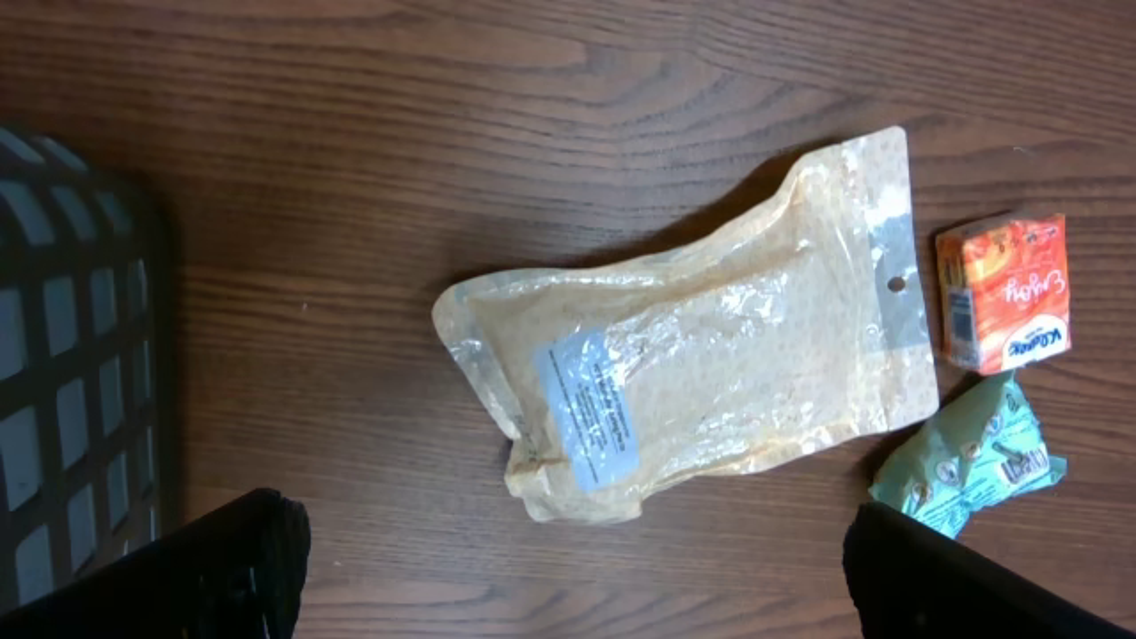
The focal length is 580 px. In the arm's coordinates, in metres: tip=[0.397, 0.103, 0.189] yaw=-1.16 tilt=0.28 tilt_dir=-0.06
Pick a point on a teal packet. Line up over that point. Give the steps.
Teal packet: at (977, 460)
Spot straight below the gripper: (520, 319)
Gap right in the image: about 0.237 m
Gap up in the image: about -0.079 m
Image right, in the arm's axes = (cos(yaw), sin(yaw)) = (cos(-1.16), sin(-1.16)) = (0.399, -0.917)
Image up, in the arm's axes = (-sin(yaw), cos(yaw)) = (0.917, 0.399)
Move = gap right * image right + gap up * image up = 0.237 * (0.399, -0.917) + (-0.079) * (0.917, 0.399) = (0.022, -0.249) m
Target = tip + move = (0.397, 0.103) + (0.022, -0.249) = (0.419, -0.146) m
Length of the move = sqrt(0.022^2 + (-0.249)^2) = 0.250 m
Already lined up (within 0.02 m)? 0.250 >= 0.02, so no
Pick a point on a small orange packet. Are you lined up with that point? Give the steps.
Small orange packet: at (1003, 263)
Spot straight below the gripper: (520, 319)
Gap right in the image: about 0.237 m
Gap up in the image: about 0.023 m
Image right, in the arm's axes = (cos(yaw), sin(yaw)) = (cos(-1.16), sin(-1.16)) = (0.399, -0.917)
Image up, in the arm's axes = (-sin(yaw), cos(yaw)) = (0.917, 0.399)
Move = gap right * image right + gap up * image up = 0.237 * (0.399, -0.917) + 0.023 * (0.917, 0.399) = (0.116, -0.208) m
Target = tip + move = (0.397, 0.103) + (0.116, -0.208) = (0.513, -0.105) m
Length of the move = sqrt(0.116^2 + (-0.208)^2) = 0.238 m
Lined up (within 0.02 m)? 0.238 >= 0.02, so no
